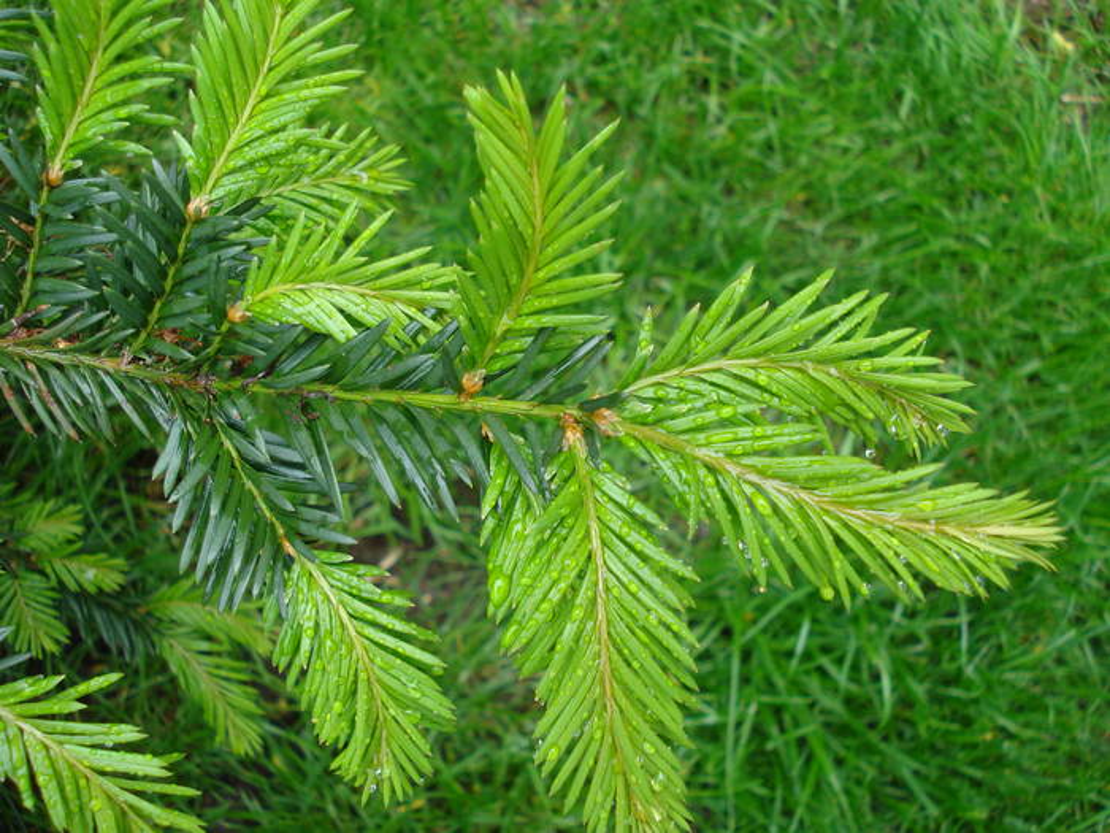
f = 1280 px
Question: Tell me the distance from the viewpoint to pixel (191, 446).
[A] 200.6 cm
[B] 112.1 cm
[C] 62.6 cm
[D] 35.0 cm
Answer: [D]

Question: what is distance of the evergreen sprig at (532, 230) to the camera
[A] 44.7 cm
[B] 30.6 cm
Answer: [B]

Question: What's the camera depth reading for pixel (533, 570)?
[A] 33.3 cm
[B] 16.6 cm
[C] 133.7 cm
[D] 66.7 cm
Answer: [A]

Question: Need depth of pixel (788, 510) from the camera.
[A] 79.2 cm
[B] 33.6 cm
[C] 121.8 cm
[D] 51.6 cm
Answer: [B]

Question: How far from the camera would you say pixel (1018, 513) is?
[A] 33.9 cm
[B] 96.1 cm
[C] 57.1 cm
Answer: [A]

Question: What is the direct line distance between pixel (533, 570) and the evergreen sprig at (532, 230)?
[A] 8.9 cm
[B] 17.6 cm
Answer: [A]

